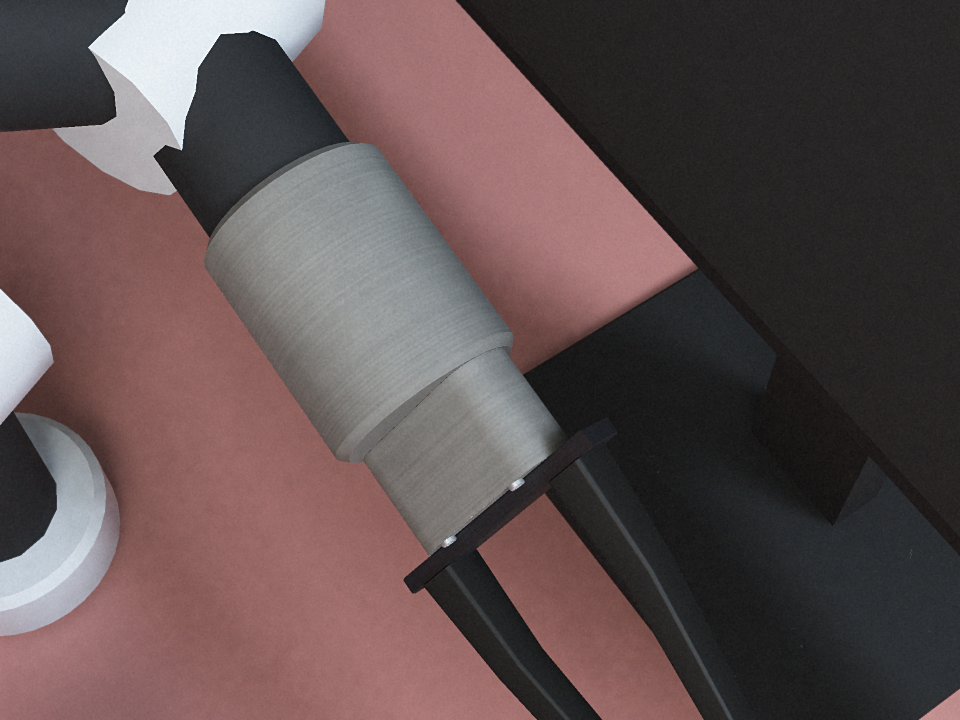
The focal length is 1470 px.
Operator: depth of the spot at (824, 517)
(in millimetres)
Robot: 634
Operator: Check whether the distance from the camera to the spot at (699, 444) is below 1300 mm. (Y/N)
Robot: Y
Operator: how much behind the spot at (434, 326) is the spot at (575, 123)
(in millimetres)
Robot: 203
Operator: Depth reading at the spot at (701, 485) (millimetres)?
Robot: 642
Operator: How far is the spot at (550, 498) from me, looking through this camera (millimetres)?
Robot: 645
Operator: What's the camera's distance to the spot at (810, 694) (millimetres)?
Robot: 595
